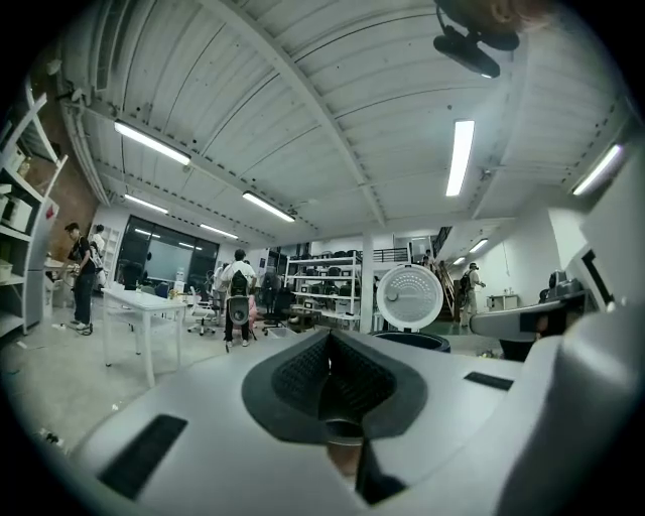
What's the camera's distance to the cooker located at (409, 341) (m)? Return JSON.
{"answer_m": 0.472}
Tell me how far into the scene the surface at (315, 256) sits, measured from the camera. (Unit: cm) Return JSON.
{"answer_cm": 392.1}
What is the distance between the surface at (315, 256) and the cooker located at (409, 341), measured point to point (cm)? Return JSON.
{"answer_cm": 351.2}
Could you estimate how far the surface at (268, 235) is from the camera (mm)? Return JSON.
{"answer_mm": 5036}
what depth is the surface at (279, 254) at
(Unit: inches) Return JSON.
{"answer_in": 212.3}
